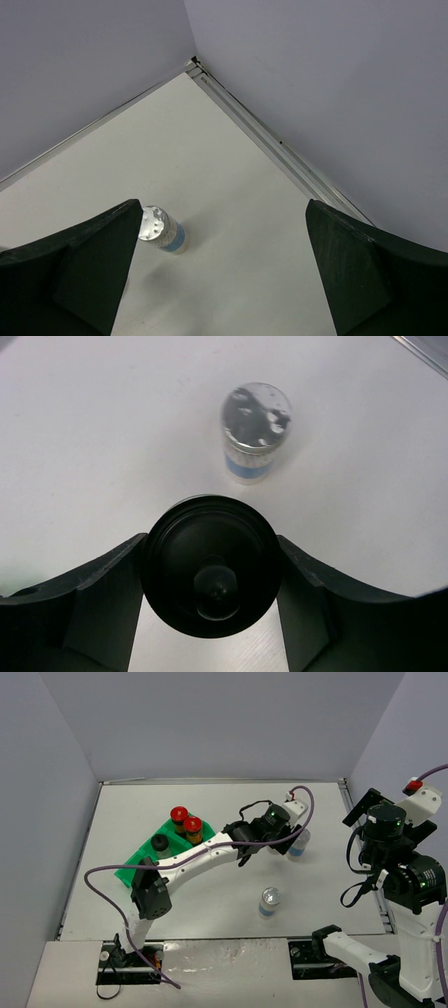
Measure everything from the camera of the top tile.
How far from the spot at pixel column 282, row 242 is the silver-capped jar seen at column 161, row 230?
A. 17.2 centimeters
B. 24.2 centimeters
B.
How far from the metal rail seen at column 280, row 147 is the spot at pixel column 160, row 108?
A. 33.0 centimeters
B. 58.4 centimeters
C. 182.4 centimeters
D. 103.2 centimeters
A.
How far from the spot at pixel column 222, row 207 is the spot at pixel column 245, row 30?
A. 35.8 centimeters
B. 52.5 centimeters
A.
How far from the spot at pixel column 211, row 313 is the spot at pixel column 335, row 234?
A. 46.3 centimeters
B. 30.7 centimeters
A.
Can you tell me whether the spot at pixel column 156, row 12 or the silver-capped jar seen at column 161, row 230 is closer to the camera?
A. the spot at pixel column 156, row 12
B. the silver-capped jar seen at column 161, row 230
B.
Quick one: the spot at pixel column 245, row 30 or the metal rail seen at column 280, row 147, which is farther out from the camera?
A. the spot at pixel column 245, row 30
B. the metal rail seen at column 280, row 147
B.
